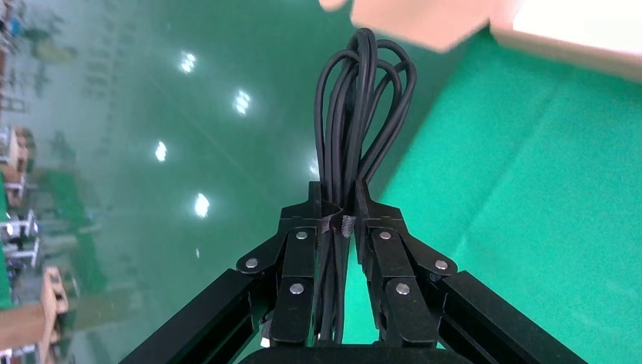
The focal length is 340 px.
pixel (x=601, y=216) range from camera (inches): 12.5
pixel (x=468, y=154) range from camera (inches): 15.4
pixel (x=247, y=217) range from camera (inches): 22.9
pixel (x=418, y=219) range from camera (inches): 17.0
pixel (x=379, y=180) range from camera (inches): 18.2
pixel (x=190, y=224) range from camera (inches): 27.0
